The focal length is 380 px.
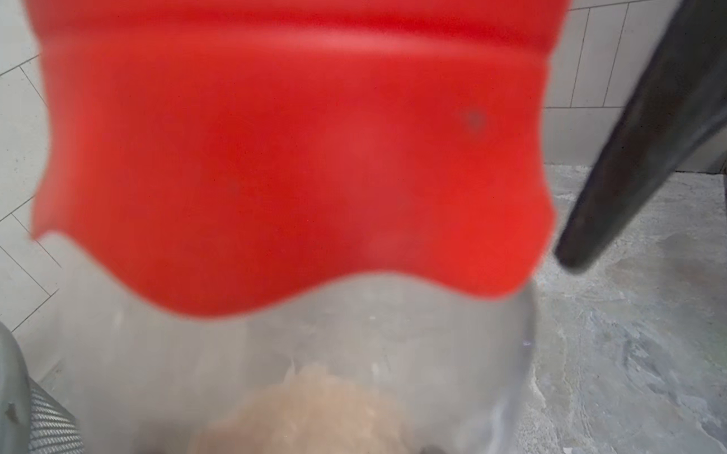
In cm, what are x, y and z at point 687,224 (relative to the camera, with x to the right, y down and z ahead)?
(35.3, 0.0, 50.0)

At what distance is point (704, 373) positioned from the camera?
0.377 m

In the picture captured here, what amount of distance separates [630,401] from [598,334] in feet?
0.204

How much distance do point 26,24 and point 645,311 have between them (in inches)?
30.30

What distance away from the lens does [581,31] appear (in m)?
0.568

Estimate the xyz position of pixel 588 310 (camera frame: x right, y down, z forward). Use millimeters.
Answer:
(221, 82, 427)

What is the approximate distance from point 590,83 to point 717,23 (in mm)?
572

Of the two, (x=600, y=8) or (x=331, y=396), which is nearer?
(x=331, y=396)

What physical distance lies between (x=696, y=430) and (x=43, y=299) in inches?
29.19

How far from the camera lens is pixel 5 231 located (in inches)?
16.60

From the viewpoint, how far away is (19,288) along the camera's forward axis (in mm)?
442

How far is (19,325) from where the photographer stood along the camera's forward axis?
0.446m

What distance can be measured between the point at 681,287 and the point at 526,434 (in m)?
0.227

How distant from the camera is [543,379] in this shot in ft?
1.239

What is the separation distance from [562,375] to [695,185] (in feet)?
1.045

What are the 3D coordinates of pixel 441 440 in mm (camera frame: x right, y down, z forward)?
(47, 128, 244)

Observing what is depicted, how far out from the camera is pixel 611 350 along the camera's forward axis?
39.6 cm

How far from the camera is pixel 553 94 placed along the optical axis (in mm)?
623

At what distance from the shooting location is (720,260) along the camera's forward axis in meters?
0.461
